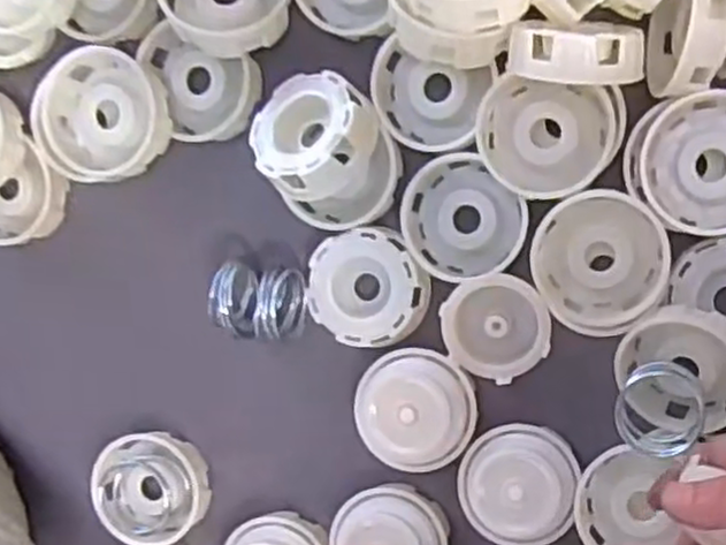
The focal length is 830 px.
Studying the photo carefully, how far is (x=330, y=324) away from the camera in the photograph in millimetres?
433

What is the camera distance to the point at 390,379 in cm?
41.1

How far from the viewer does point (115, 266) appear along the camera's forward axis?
0.501m

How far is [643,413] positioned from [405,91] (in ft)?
0.655

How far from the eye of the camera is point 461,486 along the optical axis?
40.5cm

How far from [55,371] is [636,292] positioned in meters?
0.335

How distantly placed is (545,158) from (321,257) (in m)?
0.124

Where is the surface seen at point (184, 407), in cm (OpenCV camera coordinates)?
(-9.7, 7.8, 49.0)

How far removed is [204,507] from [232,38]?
244mm

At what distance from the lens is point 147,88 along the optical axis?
17.51 inches

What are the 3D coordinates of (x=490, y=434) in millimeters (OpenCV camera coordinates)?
(65, 82, 409)

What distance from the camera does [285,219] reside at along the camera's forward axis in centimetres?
46.0

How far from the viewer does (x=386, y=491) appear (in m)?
0.425

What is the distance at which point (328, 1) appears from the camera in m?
0.445

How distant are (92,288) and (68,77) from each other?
113mm

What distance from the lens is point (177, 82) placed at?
47.4 centimetres

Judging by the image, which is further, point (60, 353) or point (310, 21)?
point (60, 353)

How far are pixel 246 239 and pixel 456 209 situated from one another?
0.119 meters

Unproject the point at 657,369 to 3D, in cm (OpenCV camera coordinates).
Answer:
(14.0, 4.6, 37.5)
